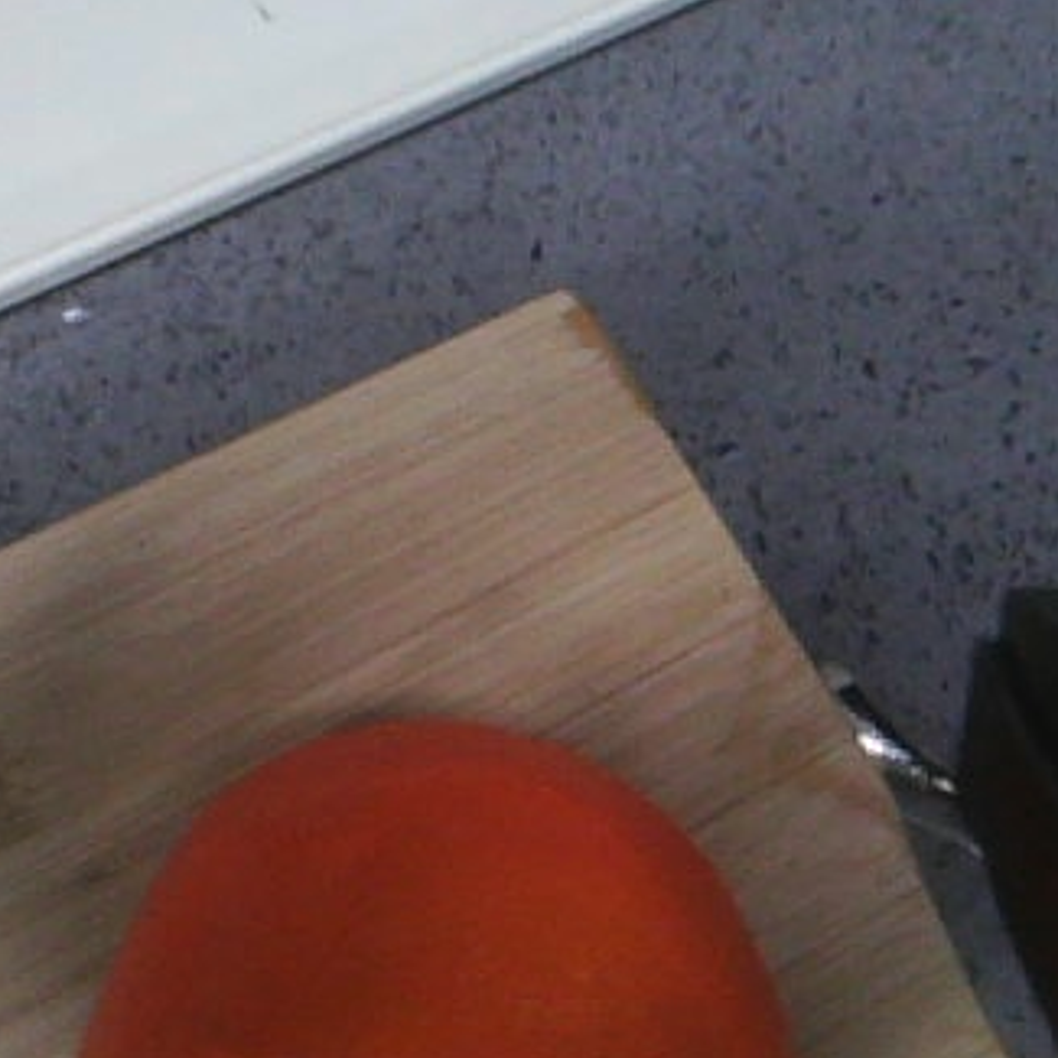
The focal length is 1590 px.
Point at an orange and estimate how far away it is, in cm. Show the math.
Position in the image: (437, 952)
Opposite edges: (122, 948), (760, 948)
Size in pixels = 760 - 122 = 638 px
Physical size: about 6.2 cm
Distance from the camera = focal length * physical size / size in pixels = 1590 * 6.2 / 638 = 15.5 cm
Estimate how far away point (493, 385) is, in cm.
22.0
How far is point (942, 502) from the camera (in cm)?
23.4
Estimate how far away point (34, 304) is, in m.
0.236
